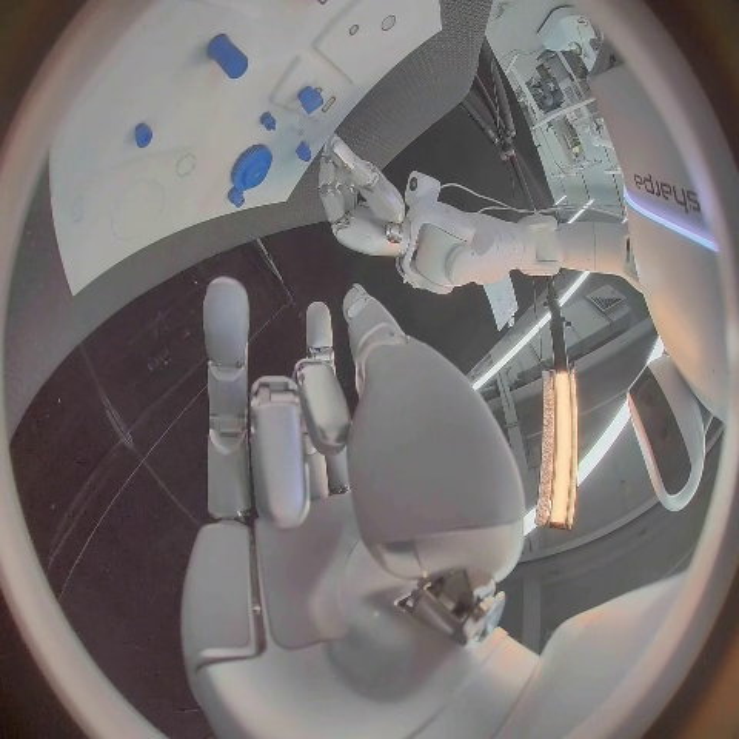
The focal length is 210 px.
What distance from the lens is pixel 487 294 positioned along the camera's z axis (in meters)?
1.048

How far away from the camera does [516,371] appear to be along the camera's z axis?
2.814 meters

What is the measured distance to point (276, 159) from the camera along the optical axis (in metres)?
0.244

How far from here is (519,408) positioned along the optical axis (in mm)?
2363

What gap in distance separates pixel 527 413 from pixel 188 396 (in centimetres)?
330.5

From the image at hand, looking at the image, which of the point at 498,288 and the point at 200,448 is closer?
the point at 200,448

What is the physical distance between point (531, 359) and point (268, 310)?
11.630ft

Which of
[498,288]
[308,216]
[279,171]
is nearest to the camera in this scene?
[279,171]

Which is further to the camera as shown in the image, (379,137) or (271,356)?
(271,356)

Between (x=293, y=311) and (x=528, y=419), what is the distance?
2.880m

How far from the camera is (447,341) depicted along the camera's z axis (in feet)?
3.844

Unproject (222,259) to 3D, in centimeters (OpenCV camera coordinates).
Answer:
(-64.1, -40.6, 77.1)

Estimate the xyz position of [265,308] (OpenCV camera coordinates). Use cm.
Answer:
(-46.4, -23.6, 91.4)

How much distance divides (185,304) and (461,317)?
1.370m

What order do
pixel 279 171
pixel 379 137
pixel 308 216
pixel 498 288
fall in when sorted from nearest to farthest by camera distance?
pixel 279 171 → pixel 379 137 → pixel 308 216 → pixel 498 288

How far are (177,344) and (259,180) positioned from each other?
2.194 ft

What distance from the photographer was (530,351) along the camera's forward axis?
2.628 metres

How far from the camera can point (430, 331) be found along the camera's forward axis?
3.773ft

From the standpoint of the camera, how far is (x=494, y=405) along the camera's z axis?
2619mm

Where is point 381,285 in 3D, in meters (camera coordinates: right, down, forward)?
(0.098, -0.359, 1.065)

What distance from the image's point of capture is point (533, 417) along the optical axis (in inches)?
84.26

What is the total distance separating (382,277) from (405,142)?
0.588 metres

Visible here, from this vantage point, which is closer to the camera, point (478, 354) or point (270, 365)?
point (270, 365)
